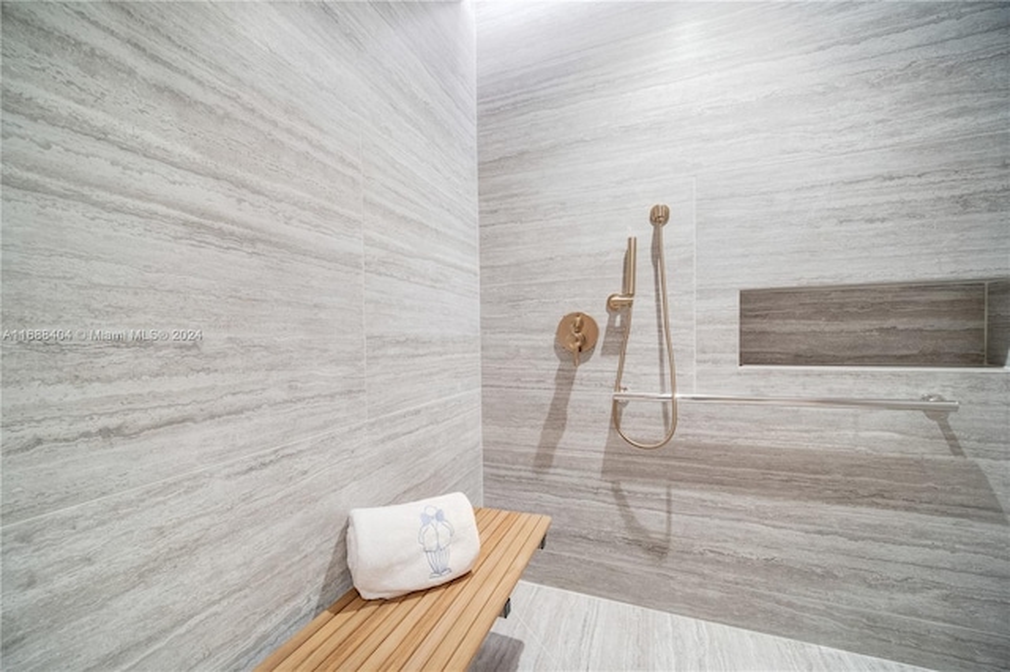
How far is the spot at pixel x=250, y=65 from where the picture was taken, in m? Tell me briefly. 0.89 meters, roughly.
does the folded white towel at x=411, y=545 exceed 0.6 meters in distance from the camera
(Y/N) Y
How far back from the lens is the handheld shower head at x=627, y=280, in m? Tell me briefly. About 1.51 meters.
